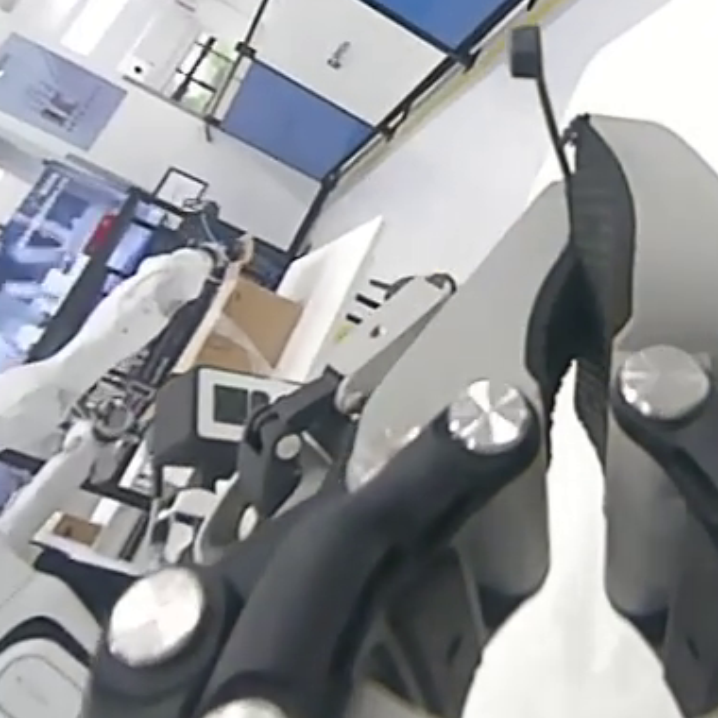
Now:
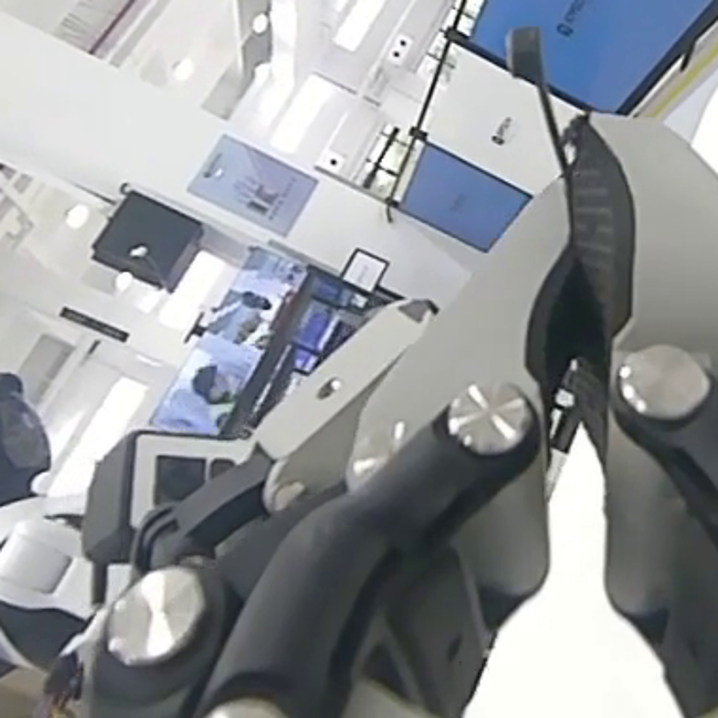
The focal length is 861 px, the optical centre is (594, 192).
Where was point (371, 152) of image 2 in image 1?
[182, 61]
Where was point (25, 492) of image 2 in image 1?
out of view
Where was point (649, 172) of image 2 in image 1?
moved
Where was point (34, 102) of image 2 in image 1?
out of view
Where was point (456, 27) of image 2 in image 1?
out of view
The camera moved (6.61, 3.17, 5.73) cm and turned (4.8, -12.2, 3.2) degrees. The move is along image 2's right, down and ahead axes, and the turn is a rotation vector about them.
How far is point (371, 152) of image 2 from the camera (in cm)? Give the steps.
In image 1: (182, 61)
Lens distortion: too large to triangulate
Depth by eye: about 625.3 cm
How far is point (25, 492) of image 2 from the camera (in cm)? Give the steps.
In image 1: out of view, so can't triangulate
Depth by eye: about 159.3 cm
